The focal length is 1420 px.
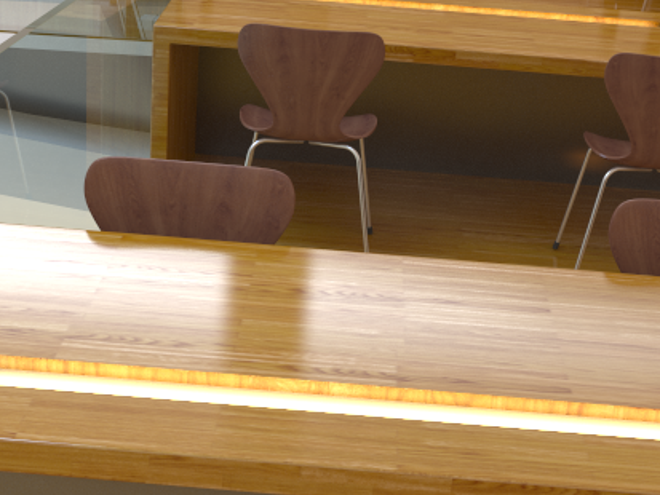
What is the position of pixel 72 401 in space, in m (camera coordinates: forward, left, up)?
(1.91, 0.35, -0.21)

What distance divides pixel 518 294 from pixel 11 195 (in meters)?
1.29

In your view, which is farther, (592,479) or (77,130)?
(77,130)

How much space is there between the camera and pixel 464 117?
484 cm

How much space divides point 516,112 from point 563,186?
0.99 ft

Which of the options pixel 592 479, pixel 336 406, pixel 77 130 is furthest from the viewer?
pixel 77 130

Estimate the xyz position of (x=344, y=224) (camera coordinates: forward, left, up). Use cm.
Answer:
(437, -4, 7)

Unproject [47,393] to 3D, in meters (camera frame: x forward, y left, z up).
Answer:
(1.93, 0.39, -0.20)

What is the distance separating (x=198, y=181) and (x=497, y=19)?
6.72 ft

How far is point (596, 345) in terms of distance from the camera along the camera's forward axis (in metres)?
2.21

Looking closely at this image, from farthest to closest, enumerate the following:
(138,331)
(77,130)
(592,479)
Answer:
(77,130) > (138,331) > (592,479)

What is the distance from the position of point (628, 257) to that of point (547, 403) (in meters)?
0.68

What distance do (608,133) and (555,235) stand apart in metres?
0.60

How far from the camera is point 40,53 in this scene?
324 cm

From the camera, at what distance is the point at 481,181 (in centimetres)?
487

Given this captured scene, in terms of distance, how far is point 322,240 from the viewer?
4234 millimetres

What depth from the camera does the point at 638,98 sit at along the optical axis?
3768 millimetres

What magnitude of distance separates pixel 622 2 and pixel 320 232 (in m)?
2.40

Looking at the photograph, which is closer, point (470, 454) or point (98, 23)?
point (470, 454)

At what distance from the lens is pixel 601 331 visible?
226cm

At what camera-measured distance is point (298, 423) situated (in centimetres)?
190

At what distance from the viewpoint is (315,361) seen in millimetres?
2081
